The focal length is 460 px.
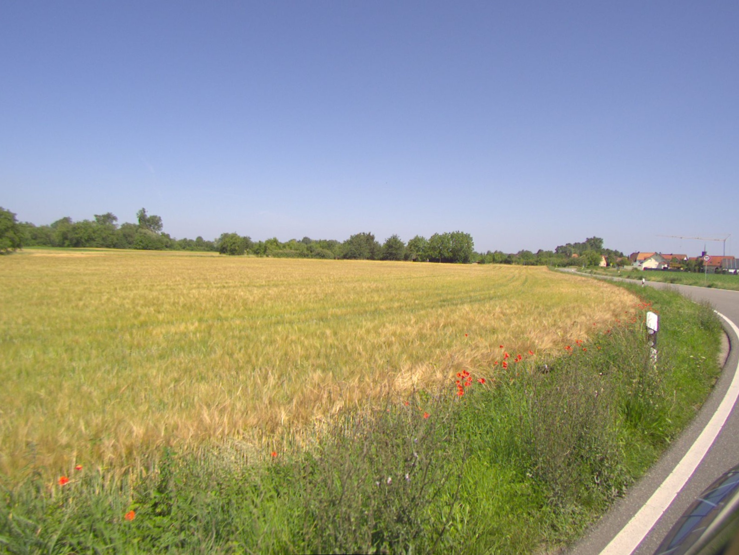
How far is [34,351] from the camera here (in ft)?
25.0

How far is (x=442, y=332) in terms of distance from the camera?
10.7 m

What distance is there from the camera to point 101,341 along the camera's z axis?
29.0 ft

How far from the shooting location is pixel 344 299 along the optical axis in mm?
17631

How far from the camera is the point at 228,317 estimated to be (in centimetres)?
1267

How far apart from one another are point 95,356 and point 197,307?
19.2ft

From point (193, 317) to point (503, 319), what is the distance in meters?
8.66

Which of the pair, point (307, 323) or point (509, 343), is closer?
point (509, 343)

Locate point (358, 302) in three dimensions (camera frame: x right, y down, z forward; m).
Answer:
(-0.42, 0.89, 17.16)

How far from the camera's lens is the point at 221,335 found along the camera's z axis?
932 centimetres

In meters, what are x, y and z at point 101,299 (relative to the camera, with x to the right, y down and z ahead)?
(-8.68, 0.68, 14.37)

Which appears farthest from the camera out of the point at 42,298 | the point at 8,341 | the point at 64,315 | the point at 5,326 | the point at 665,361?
the point at 42,298

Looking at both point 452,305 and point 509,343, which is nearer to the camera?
point 509,343

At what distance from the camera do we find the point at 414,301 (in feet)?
59.8

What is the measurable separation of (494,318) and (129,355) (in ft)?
31.4

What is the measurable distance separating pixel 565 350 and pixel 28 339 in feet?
34.8

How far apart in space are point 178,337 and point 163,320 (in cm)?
267

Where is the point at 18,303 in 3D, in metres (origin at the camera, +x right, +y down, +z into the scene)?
(-10.88, 0.78, 13.63)

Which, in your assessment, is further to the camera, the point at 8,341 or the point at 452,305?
the point at 452,305

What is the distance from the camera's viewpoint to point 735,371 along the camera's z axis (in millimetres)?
7288

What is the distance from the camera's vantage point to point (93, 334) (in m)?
9.35

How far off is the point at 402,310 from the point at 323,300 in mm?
3678

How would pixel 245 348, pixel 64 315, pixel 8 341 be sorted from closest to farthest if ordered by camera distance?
pixel 245 348 < pixel 8 341 < pixel 64 315
